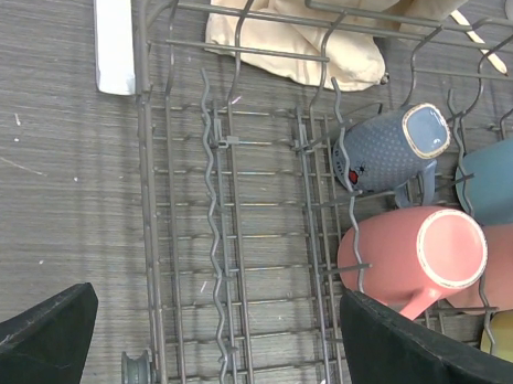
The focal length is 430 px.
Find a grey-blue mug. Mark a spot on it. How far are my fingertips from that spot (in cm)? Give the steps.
Where the fingertips would meet: at (216, 296), depth ≈ 14.9 cm
Grey-blue mug: at (393, 147), depth ≈ 34.3 cm
Ahead = object depth − fingertip depth = 34.3 − 14.9 = 19.4 cm
Right of the fingertips ≈ 13.8 cm
Down from the fingertips ≈ -9.7 cm
Distance = √(ahead² + right² + down²) = √(19.4² + 13.8² + (-9.7)²) = 25.7 cm
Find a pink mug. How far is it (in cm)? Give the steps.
Position in the image: (425, 252)
Edge pixels: (417, 208), (429, 305)
Size in pixels = √((429 − 417)² + (305 − 208)²) = 98 px
Real size ≈ 7.2 cm
Depth = focal length × real size ÷ size in pixels = 430 × 7.2 ÷ 98 = 31.6 cm
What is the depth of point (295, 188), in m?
0.41
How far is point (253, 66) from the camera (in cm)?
41.4
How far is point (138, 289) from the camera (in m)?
0.35
